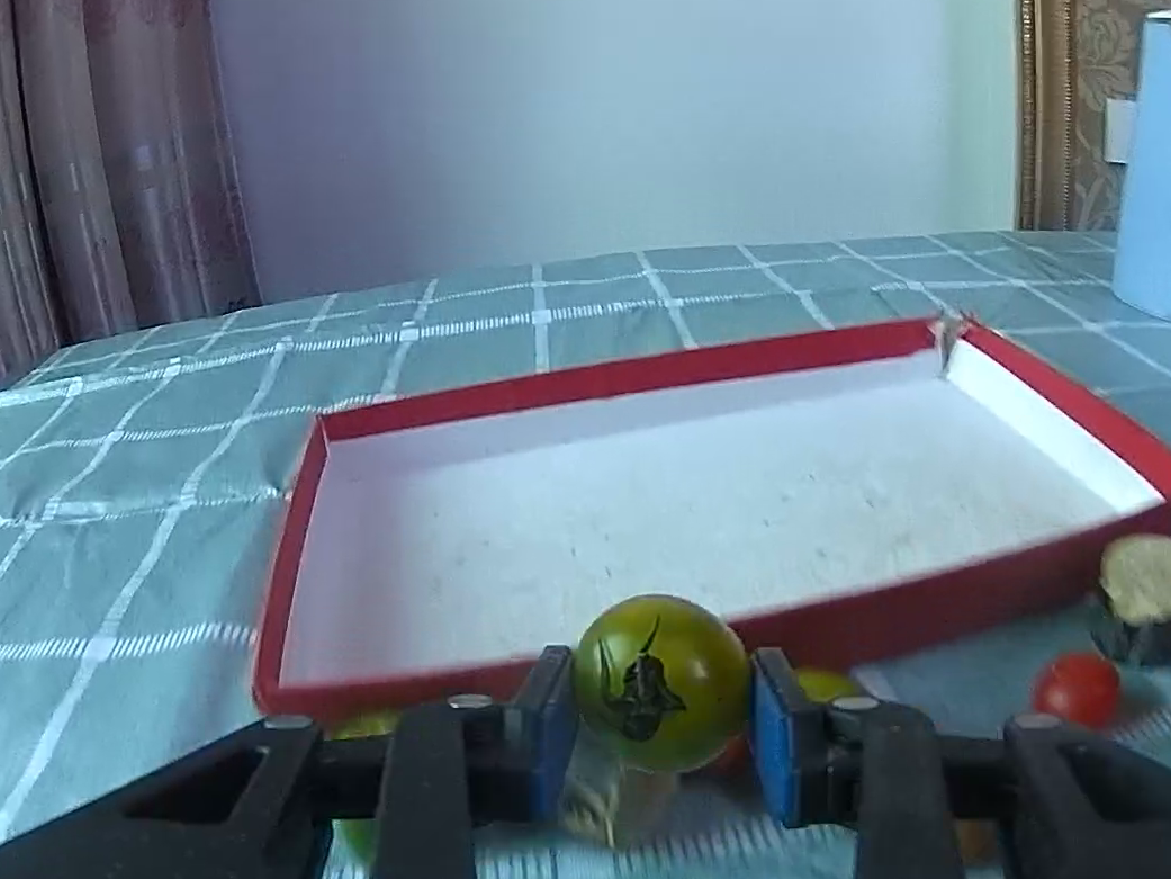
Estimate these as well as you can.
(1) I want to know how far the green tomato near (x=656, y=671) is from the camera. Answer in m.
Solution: 0.135 meters
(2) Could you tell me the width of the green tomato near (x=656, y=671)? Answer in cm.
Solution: 3.1 centimeters
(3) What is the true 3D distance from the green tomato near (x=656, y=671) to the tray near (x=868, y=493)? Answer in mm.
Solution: 217 millimeters
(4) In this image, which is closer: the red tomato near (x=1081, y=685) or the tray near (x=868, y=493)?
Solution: The red tomato
